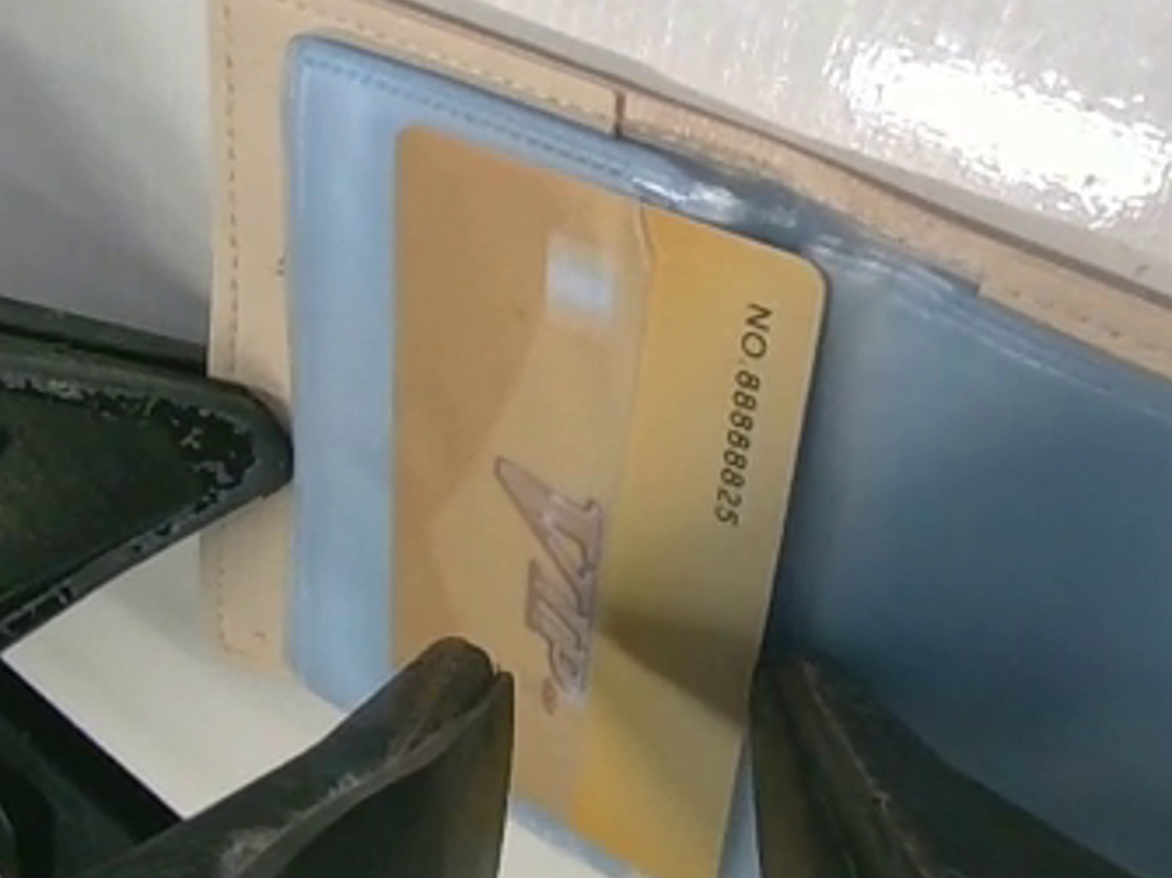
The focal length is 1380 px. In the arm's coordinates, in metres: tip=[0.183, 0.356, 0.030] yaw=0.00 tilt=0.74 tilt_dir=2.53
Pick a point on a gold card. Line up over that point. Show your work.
Gold card: pixel (603, 355)
Going straight down, the gripper lands at: (692, 640)
Gap right in the picture: about -0.011 m
Gap up in the picture: about 0.032 m
Picture right, in the arm's axes = (cos(yaw), sin(yaw)) = (cos(0.00), sin(0.00)) = (1.000, 0.000)
Picture up, in the arm's axes = (-sin(yaw), cos(yaw)) = (0.000, 1.000)
Move = gap right * picture right + gap up * picture up = -0.011 * (1.000, 0.000) + 0.032 * (0.000, 1.000) = (-0.011, 0.032) m
Target = tip + move = (0.183, 0.356) + (-0.011, 0.032) = (0.172, 0.388) m
Length of the move = sqrt((-0.011)^2 + 0.032^2) = 0.034 m
Lined up already (within 0.02 m)? 0.034 >= 0.02, so no
